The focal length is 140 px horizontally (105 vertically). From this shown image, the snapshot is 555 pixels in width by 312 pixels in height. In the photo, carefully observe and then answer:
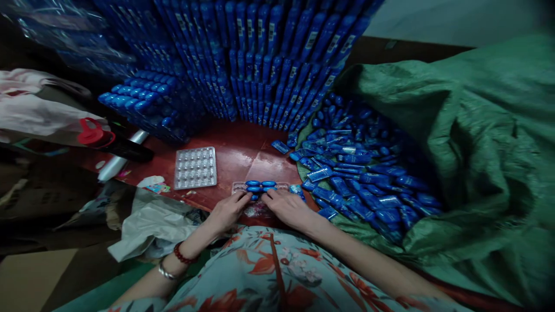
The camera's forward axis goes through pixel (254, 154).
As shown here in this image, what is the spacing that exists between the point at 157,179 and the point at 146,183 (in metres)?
0.033

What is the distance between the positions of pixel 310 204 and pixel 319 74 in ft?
1.349

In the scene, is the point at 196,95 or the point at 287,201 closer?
the point at 287,201

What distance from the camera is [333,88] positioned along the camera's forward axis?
0.437 m

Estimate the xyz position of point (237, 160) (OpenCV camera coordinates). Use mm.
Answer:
(-57, 26, 458)

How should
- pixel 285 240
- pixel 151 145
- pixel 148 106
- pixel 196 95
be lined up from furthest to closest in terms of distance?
1. pixel 151 145
2. pixel 196 95
3. pixel 148 106
4. pixel 285 240

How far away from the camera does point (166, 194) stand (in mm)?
410

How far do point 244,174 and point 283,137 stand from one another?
223 mm

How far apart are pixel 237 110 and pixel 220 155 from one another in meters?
0.220

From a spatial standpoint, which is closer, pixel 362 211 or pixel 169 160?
pixel 362 211

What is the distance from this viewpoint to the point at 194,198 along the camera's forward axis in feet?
1.324

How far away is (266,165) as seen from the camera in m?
0.446

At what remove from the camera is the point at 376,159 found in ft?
1.419

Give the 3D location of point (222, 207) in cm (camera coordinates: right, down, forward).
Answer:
(-6.5, 14.4, 28.0)

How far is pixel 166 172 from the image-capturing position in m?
0.441

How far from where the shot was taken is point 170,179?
1.416ft

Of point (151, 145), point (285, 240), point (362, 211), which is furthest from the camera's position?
point (151, 145)

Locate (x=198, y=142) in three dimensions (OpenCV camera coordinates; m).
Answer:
(-0.203, -0.058, 0.499)

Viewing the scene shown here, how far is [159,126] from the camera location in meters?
0.372

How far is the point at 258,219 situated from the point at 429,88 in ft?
1.783

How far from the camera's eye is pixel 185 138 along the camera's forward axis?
1.540ft

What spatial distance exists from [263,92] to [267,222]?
0.462 metres

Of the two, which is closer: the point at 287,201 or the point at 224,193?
the point at 287,201
